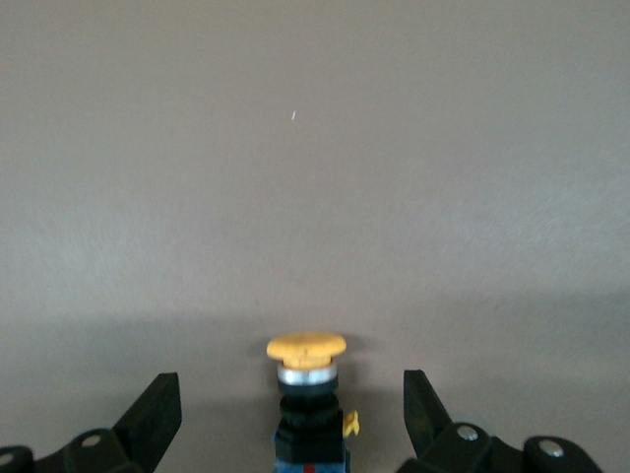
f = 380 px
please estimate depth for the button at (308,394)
7.1 in.

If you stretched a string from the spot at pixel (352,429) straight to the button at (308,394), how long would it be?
1.2 in.

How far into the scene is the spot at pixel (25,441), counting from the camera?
8.3 in.

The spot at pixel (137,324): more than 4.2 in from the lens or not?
Yep.

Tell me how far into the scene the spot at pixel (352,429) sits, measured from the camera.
7.3 in.

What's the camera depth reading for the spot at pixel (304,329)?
8.1 in.

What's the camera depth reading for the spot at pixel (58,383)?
8.4 in.

